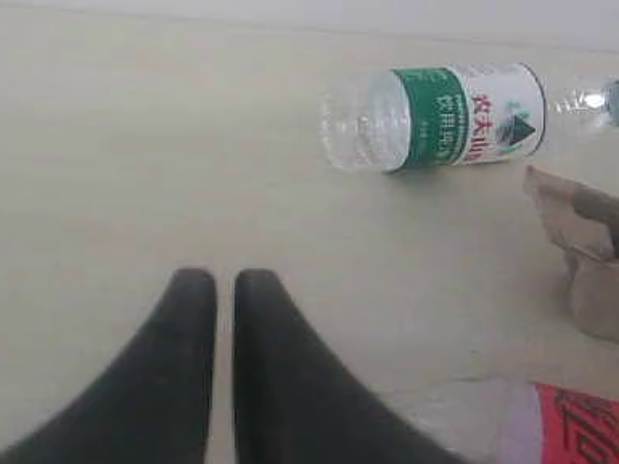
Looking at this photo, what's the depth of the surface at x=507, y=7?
66.2 cm.

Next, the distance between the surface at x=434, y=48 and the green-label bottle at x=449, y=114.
26.6 cm.

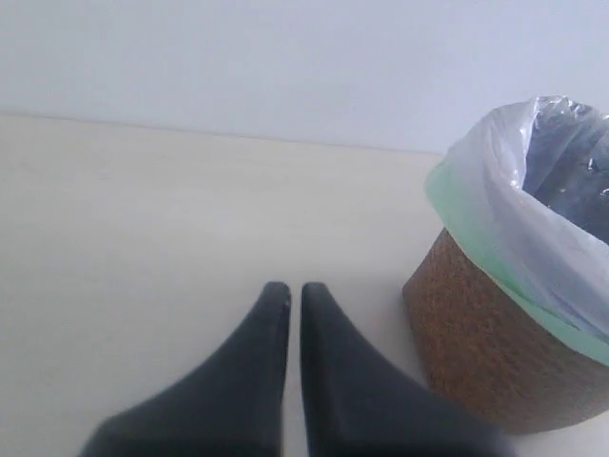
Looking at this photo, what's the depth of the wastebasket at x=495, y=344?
36.3 cm.

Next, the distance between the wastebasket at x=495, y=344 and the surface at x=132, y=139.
47.0 cm.

